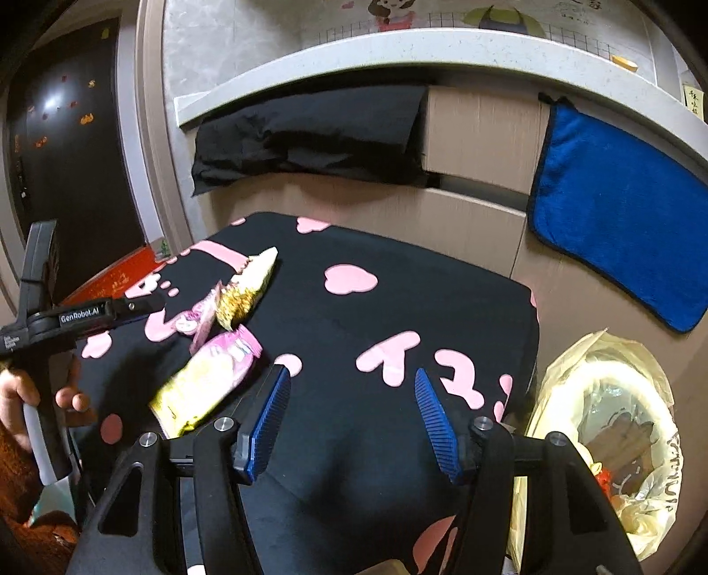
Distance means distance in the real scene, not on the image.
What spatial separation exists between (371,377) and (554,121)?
1.169 feet

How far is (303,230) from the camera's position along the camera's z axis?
484 millimetres

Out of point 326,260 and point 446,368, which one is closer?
point 446,368

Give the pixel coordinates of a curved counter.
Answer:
(398, 49)

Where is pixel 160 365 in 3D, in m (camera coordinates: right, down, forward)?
(-0.229, 0.078, 0.260)

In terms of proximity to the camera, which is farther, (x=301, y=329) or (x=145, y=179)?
(x=145, y=179)

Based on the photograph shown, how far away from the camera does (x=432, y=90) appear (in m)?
0.272

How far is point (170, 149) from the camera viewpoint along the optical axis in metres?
0.630

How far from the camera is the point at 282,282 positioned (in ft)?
1.205

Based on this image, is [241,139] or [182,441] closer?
[182,441]

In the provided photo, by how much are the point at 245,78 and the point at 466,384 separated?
640 millimetres

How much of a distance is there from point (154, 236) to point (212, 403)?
2211mm

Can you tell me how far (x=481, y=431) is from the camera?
0.228ft

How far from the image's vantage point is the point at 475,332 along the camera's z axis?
271mm

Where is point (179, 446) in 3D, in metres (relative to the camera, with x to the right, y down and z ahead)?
(-0.056, 0.047, 0.066)

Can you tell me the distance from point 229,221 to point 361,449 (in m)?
0.749

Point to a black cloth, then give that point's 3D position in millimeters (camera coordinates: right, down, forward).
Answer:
[309, 133], at (-66, -262, 367)

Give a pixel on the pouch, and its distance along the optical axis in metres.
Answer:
(207, 376), 0.224 metres

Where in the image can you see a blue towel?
(620,212)

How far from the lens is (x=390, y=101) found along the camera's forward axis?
0.294m

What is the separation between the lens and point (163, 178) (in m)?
0.653
